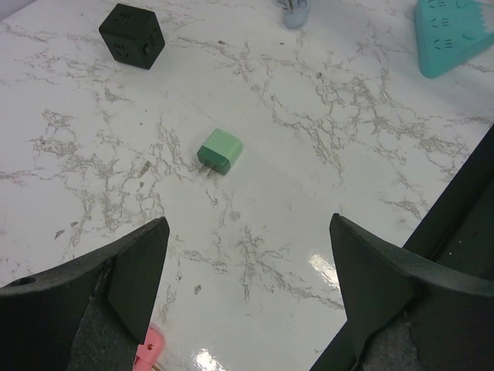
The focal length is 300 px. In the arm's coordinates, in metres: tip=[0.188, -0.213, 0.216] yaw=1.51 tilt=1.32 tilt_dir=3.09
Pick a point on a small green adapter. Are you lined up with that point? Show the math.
Small green adapter: at (220, 151)
Where the gripper would land if lowered vertically: (257, 283)
Error right in the image ≈ -0.042 m
Error up in the image ≈ 0.150 m
Image right, in the arm's axes = (cos(yaw), sin(yaw)) = (cos(1.51), sin(1.51)) = (0.061, 0.998)
Image up, in the arm's axes = (-sin(yaw), cos(yaw)) = (-0.998, 0.061)
Move = error right × image right + error up × image up = -0.042 × (0.061, 0.998) + 0.150 × (-0.998, 0.061) = (-0.152, -0.033) m
Goal = tip + move = (0.188, -0.213) + (-0.152, -0.033) = (0.036, -0.246) m
Distance to move = √((-0.152)² + (-0.033)²) = 0.156 m
Lined up (within 0.02 m)? 0.156 ≥ 0.02, so no
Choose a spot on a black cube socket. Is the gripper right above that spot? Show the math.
Black cube socket: at (131, 32)
Where the gripper would land if lowered vertically: (257, 283)
Error right in the image ≈ -0.165 m
Error up in the image ≈ 0.317 m
Image right, in the arm's axes = (cos(yaw), sin(yaw)) = (cos(1.51), sin(1.51)) = (0.061, 0.998)
Image up, in the arm's axes = (-sin(yaw), cos(yaw)) = (-0.998, 0.061)
Move = error right × image right + error up × image up = -0.165 × (0.061, 0.998) + 0.317 × (-0.998, 0.061) = (-0.326, -0.145) m
Goal = tip + move = (0.188, -0.213) + (-0.326, -0.145) = (-0.138, -0.358) m
Distance to move = √((-0.326)² + (-0.145)²) = 0.357 m
Lined up (within 0.02 m)? 0.357 ≥ 0.02, so no
